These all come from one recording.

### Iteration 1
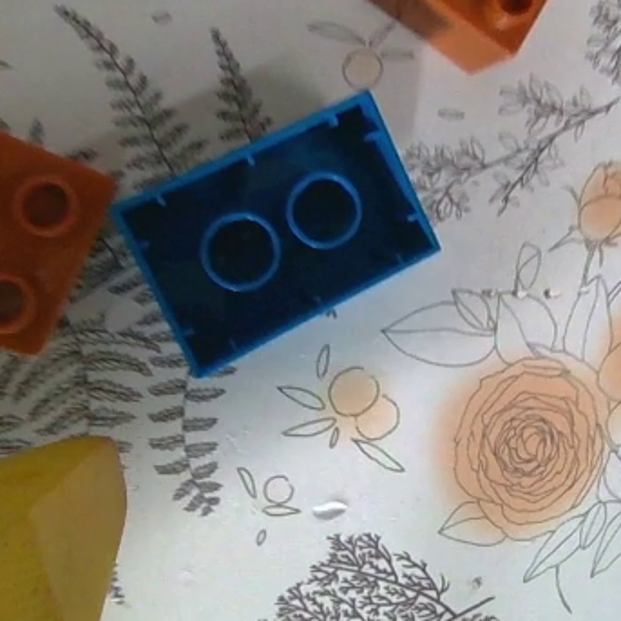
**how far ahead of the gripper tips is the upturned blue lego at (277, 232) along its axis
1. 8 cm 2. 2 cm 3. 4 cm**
3.


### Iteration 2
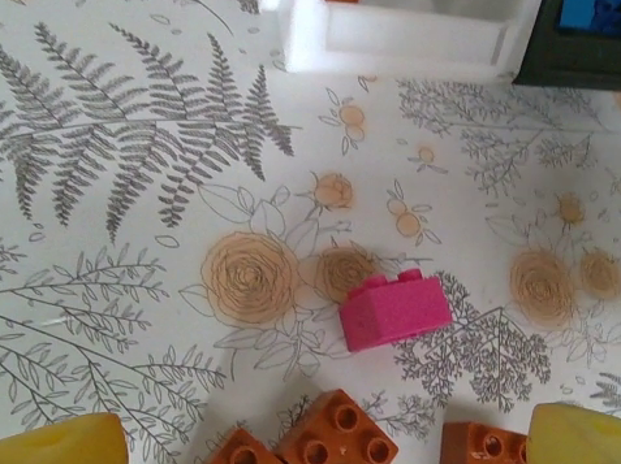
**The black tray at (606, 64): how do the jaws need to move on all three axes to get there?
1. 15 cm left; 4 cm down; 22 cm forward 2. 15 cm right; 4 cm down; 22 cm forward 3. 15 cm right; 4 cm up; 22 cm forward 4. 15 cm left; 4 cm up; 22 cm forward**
3.

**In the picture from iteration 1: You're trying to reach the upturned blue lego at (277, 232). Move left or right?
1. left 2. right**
1.

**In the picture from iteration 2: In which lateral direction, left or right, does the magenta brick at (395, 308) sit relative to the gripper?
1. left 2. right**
2.

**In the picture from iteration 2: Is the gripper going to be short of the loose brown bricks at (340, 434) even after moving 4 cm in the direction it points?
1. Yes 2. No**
1.

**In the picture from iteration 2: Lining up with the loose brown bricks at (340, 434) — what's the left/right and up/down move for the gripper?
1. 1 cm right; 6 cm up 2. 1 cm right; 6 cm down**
2.

